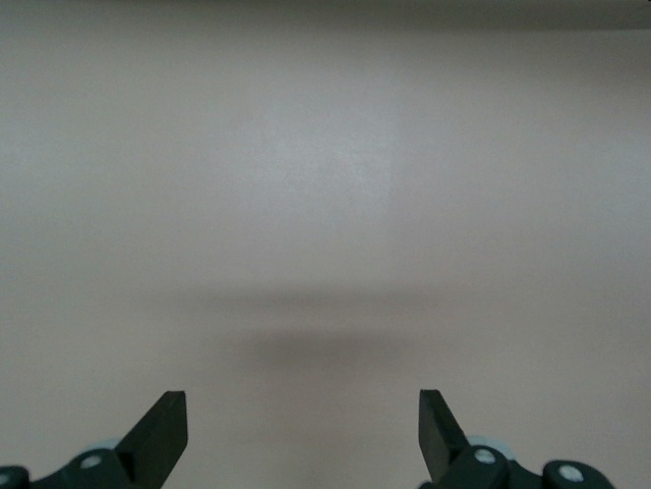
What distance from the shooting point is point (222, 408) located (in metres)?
0.620

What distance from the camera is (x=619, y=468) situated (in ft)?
2.092

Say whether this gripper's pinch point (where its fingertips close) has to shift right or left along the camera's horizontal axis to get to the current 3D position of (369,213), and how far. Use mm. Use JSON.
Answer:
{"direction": "right", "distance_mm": 72}

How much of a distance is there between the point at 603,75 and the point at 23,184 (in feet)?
2.878

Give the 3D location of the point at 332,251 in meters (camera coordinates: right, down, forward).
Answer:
(0.005, 0.003, 0.599)

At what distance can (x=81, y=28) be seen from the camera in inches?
22.19

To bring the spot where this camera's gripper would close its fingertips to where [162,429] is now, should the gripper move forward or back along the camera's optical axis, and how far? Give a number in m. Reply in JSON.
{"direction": "back", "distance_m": 0.035}

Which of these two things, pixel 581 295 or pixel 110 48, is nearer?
pixel 110 48

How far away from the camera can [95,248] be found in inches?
23.41

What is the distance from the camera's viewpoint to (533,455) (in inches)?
24.94

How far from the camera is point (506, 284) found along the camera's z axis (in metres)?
0.607

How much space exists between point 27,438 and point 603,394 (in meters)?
0.920

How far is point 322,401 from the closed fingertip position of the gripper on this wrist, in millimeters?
490

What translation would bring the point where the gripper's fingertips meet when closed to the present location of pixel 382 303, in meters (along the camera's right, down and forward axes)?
(0.094, 0.021, 0.443)

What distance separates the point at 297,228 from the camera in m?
0.595

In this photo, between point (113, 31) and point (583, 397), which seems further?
point (583, 397)

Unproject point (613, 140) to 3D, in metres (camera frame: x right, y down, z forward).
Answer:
(0.428, -0.163, 0.587)

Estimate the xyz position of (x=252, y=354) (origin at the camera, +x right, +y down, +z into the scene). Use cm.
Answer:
(-11.8, 16.3, 61.2)

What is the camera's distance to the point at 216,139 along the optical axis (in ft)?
1.906

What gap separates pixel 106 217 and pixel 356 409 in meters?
0.485

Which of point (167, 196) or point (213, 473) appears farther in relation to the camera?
point (213, 473)

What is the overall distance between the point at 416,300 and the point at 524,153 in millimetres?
273

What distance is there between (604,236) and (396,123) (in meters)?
0.366

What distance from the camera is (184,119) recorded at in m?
0.578

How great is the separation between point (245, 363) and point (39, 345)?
12.70 inches
